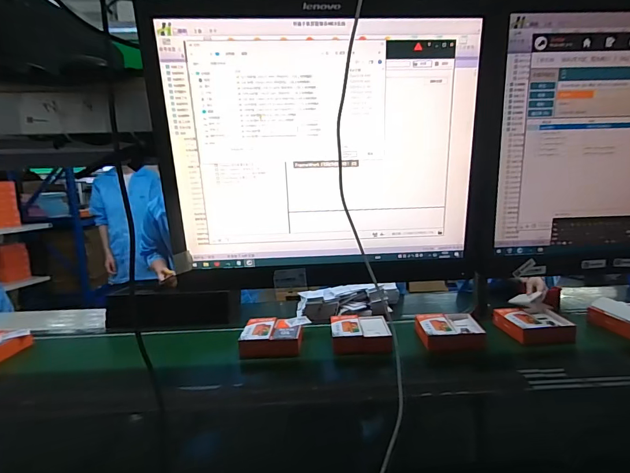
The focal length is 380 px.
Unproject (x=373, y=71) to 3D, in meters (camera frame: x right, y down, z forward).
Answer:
(0.064, -0.178, 0.403)

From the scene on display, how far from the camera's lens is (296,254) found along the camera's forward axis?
468mm

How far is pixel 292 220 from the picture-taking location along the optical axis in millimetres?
457

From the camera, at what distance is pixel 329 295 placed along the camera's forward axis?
1.55 meters

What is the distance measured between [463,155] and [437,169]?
3.3 cm

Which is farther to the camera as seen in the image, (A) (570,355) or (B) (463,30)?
(A) (570,355)

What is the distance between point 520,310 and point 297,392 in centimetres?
83.1

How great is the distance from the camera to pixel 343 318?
53.70 inches

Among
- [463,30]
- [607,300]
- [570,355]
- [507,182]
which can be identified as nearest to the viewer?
[463,30]

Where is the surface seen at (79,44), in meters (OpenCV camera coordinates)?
(-0.393, -0.322, 0.664)

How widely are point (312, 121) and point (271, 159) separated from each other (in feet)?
0.21

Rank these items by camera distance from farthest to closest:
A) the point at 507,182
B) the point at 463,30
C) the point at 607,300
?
the point at 607,300
the point at 507,182
the point at 463,30

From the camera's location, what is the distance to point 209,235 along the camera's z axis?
18.20 inches

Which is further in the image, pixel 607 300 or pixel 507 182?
pixel 607 300

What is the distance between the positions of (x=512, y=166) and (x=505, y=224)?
0.228ft

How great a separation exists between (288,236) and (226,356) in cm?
113.4

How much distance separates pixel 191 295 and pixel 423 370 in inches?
37.65

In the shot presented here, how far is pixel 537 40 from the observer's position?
39.6 cm

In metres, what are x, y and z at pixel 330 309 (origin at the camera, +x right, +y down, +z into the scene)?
(0.067, 0.293, 1.524)

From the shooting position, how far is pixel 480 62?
401mm

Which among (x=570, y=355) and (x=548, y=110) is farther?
(x=570, y=355)

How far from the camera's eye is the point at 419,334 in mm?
1244

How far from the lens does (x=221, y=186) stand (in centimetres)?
44.3
